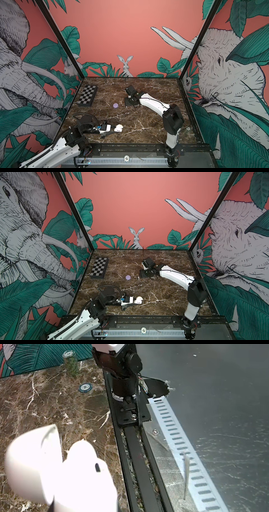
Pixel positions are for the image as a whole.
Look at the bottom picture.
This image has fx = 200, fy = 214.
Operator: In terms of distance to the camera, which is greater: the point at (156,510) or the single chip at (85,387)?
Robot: the single chip at (85,387)
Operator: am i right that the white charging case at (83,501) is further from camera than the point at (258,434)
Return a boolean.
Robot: false
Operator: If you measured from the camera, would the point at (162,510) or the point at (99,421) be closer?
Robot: the point at (162,510)
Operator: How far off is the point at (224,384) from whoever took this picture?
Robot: about 51.7 cm
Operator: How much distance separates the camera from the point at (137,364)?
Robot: about 41.1 cm
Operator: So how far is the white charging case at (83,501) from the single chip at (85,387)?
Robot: about 51.3 cm
